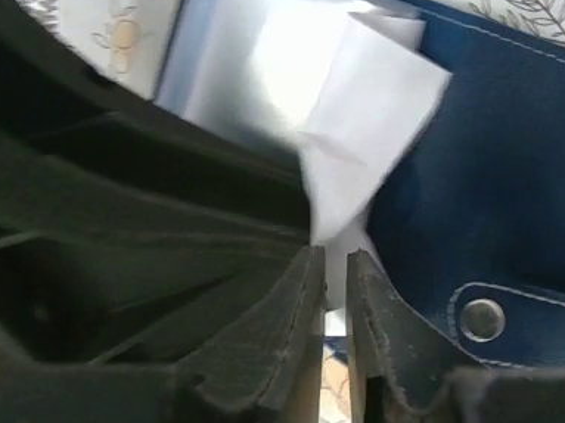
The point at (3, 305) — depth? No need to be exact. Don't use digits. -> one hundred thirty-four millimetres
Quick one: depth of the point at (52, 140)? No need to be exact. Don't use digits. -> one hundred fifty-seven millimetres
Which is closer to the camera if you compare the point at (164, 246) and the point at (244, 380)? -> the point at (244, 380)
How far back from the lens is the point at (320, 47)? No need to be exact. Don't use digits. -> one hundred seventy-two millimetres
